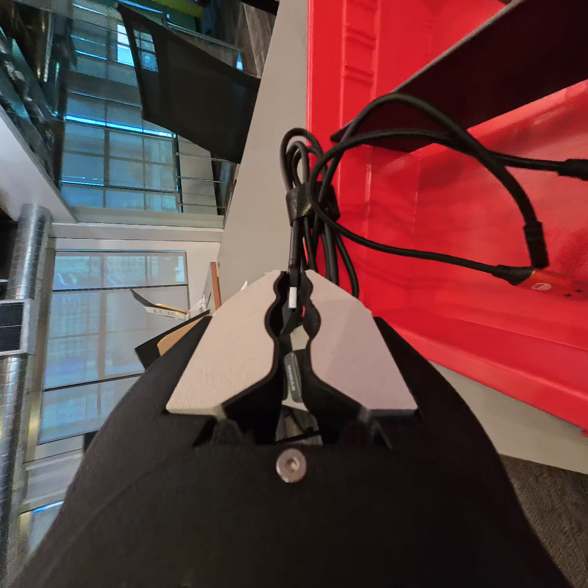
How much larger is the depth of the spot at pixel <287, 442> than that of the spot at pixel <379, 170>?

The spot at pixel <287, 442> sits 1.74 m further back.

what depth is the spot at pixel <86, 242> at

Roughly 4.34 m.

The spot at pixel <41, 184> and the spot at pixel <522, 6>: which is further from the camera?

Probably the spot at pixel <41, 184>.

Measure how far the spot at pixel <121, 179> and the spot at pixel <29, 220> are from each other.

That's roughly 1.91 m.

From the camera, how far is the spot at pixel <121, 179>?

The spot at pixel <121, 179> sits about 4.93 m away.

